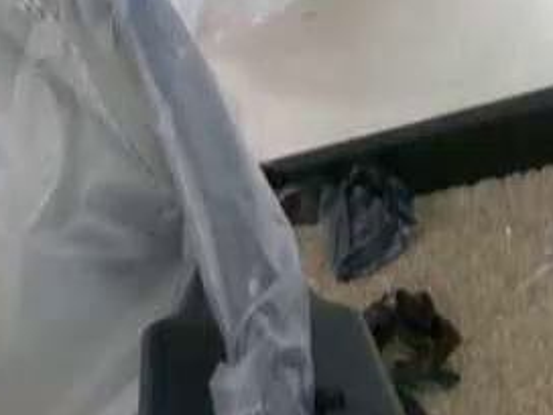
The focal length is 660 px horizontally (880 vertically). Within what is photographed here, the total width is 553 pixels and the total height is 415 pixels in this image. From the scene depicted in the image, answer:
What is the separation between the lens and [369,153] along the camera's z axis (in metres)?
0.49

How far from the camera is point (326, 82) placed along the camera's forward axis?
0.46 meters

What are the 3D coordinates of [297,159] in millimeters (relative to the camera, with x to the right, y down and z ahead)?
(14, -25, 492)

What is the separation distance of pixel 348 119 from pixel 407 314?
0.11m

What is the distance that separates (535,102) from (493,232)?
6.9cm

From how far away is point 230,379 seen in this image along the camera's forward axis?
10.1cm

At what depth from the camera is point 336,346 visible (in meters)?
0.12

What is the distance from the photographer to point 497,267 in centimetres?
47.0

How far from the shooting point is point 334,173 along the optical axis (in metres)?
0.49

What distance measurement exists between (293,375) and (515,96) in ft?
1.35

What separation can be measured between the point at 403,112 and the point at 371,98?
0.03 metres

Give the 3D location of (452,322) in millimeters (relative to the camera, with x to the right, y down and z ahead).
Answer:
(114, 58, 457)

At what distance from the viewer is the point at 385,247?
49.0 centimetres

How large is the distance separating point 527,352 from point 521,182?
105 mm

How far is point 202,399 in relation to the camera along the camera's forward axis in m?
0.10

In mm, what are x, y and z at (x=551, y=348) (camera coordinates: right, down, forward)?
(167, 67, 433)

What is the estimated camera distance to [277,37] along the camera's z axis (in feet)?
1.46
